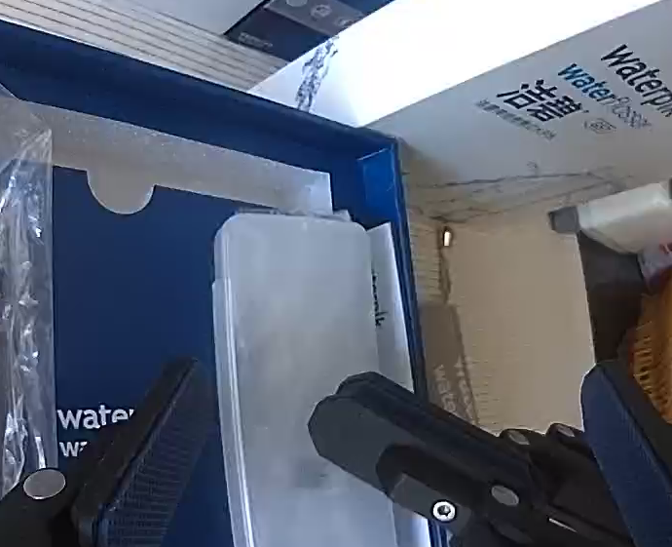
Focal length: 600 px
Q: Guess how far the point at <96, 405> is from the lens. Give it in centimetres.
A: 13.3 cm
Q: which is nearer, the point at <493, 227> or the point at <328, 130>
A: the point at <328, 130>
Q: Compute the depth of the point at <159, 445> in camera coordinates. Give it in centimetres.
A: 9.5 cm
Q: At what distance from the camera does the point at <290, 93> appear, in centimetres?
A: 22.9 cm
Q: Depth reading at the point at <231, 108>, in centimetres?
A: 16.8 cm
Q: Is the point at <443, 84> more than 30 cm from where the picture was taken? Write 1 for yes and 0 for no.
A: 0
